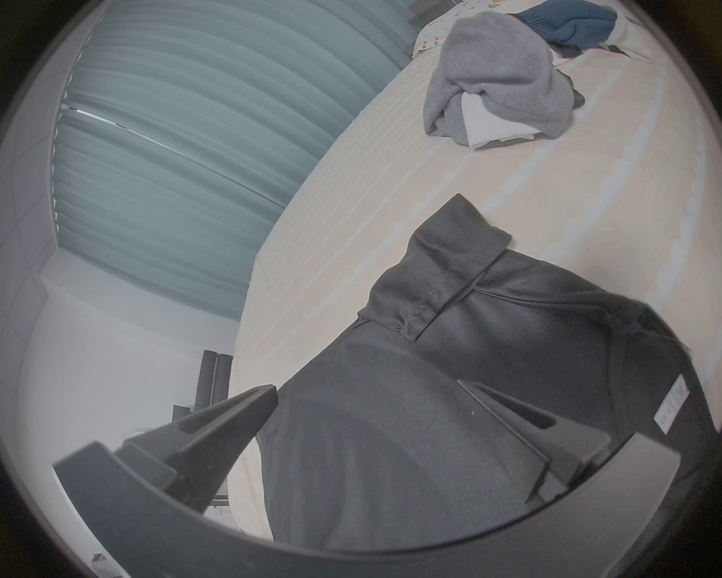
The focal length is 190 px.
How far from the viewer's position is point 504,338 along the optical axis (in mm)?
114

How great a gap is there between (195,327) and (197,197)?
147.0cm

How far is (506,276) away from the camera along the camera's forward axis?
120mm

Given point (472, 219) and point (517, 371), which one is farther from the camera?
point (472, 219)

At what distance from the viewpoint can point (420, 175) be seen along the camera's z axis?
0.249 meters

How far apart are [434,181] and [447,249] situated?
142 millimetres

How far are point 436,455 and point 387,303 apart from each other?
0.447ft

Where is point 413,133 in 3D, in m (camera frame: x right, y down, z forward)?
(0.103, -0.302, 0.307)

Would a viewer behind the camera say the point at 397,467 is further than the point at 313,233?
No

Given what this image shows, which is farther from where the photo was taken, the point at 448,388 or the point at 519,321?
the point at 448,388

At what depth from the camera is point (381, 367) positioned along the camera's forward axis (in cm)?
18.5

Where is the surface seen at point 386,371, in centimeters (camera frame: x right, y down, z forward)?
(2.6, 7.9, 17.9)

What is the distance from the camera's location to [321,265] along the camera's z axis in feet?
1.241

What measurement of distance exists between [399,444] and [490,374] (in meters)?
0.097

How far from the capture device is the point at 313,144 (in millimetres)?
1036

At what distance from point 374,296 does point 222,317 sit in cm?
258.5

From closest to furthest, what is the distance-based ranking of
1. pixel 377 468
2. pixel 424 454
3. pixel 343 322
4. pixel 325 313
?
1. pixel 424 454
2. pixel 377 468
3. pixel 343 322
4. pixel 325 313

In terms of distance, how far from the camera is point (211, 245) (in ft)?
4.508

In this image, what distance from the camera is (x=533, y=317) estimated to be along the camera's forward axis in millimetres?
104

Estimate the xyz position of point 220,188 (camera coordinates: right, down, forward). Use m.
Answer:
(-0.970, -0.701, 1.074)

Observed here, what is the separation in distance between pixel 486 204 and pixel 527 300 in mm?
105

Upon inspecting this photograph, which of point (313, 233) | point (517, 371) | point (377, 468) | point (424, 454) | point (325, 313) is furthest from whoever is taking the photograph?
point (313, 233)

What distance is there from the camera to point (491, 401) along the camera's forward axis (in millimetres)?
65
